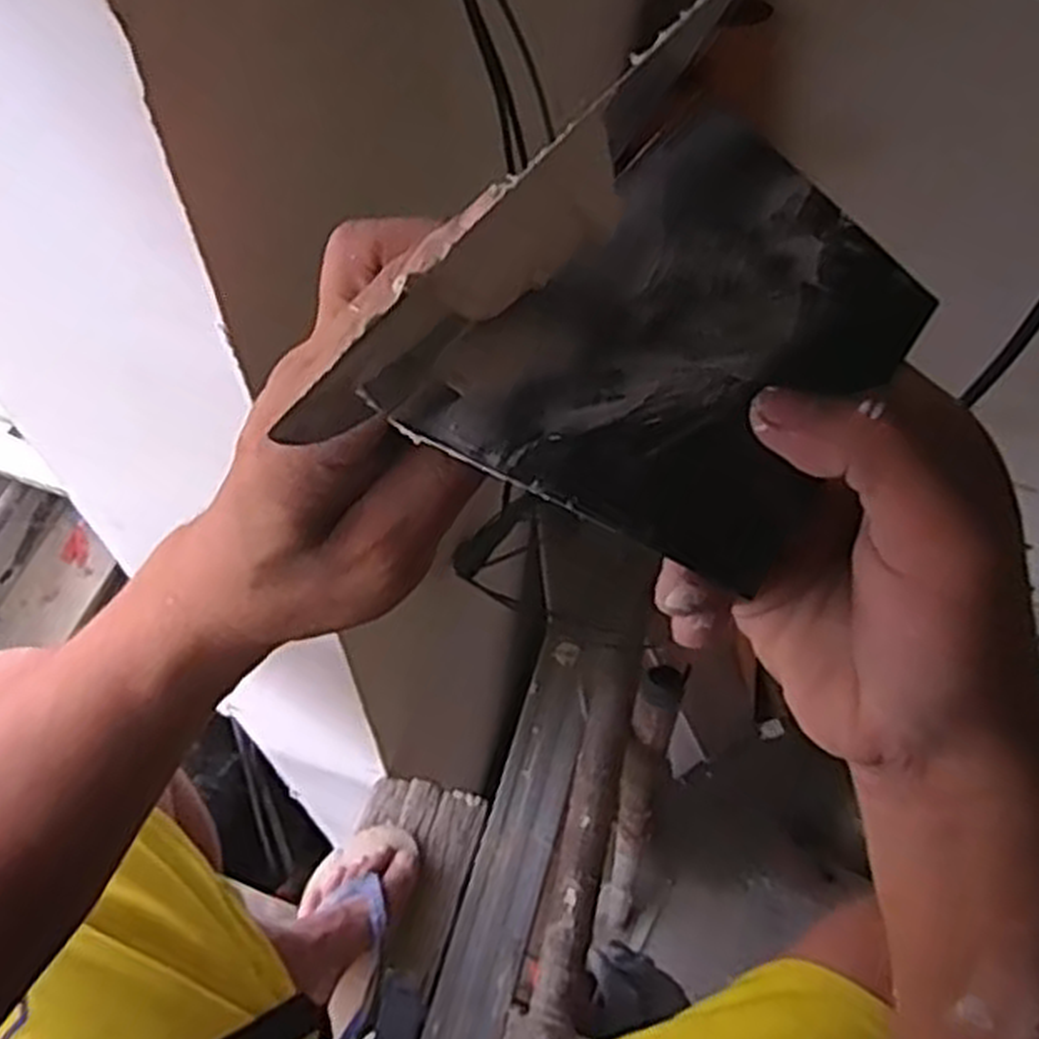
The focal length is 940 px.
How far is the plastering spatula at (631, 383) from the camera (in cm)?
25.6
